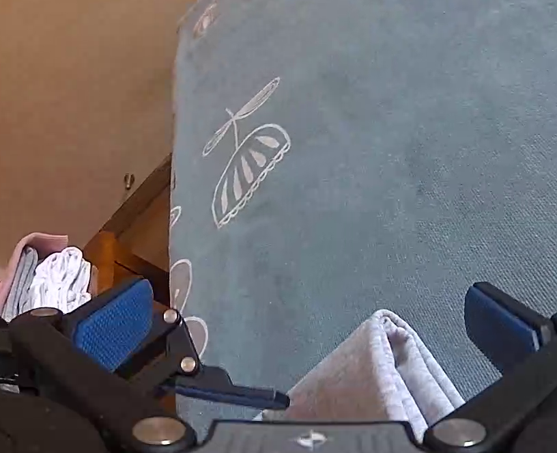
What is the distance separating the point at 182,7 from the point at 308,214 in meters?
1.35

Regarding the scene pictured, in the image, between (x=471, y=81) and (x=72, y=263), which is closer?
(x=471, y=81)

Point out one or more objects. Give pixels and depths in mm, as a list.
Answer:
- grey garment (383, 367): 211 mm

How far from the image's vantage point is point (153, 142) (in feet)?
5.90

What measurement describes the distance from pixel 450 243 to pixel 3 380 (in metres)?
0.22

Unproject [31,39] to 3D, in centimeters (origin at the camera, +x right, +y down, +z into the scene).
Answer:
(-82.2, -58.3, 144.7)

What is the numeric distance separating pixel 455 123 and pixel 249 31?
0.44 m

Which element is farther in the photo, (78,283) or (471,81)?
(78,283)

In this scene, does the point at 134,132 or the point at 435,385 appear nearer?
the point at 435,385

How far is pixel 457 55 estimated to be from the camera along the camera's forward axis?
12.56 inches

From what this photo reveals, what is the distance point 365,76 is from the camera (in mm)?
391

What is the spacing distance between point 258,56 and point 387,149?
0.31 metres

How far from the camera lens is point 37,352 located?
0.256ft

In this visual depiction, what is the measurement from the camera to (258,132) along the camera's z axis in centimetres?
48.0

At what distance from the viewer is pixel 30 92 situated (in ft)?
5.15

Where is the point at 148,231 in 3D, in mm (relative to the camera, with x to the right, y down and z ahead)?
(-502, 25, 1929)

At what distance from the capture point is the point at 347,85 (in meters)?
0.40

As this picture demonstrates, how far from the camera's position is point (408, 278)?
10.42 inches
